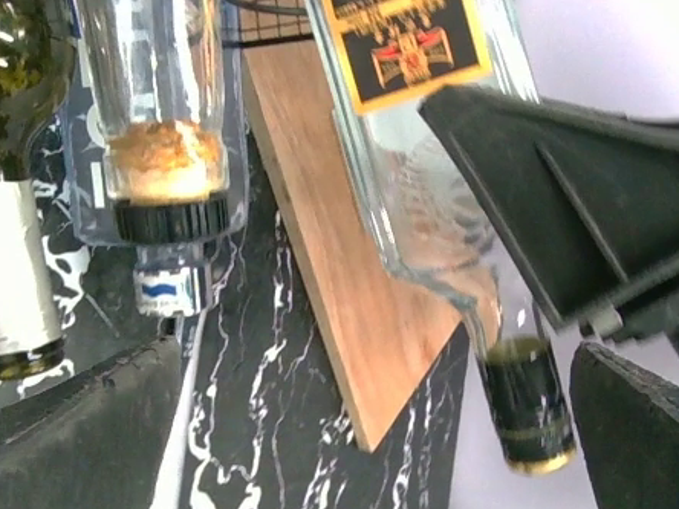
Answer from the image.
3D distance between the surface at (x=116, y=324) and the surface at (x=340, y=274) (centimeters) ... 18.3
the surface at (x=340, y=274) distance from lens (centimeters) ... 48.9
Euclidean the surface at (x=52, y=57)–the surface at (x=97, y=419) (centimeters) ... 16.7
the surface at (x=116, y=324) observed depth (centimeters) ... 34.8
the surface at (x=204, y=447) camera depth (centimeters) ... 40.5
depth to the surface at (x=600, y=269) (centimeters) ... 19.0
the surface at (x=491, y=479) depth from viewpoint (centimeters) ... 72.8
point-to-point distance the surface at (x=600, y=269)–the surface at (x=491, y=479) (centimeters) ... 60.0
